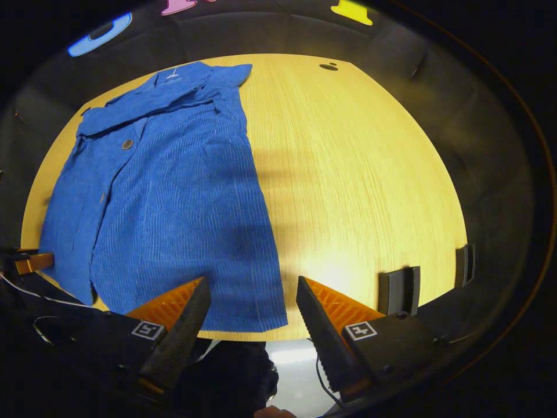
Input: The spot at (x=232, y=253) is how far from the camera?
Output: 172 millimeters
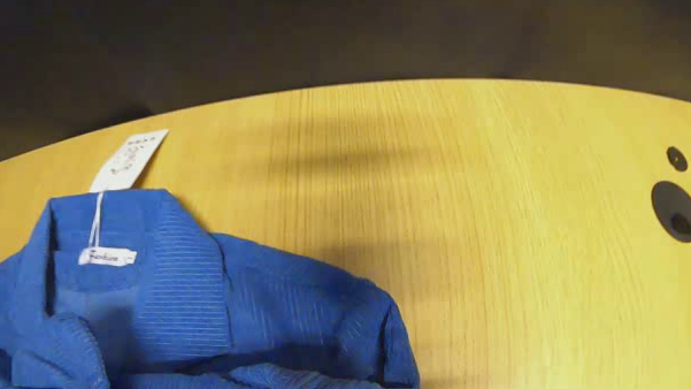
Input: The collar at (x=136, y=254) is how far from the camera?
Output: 218 millimeters
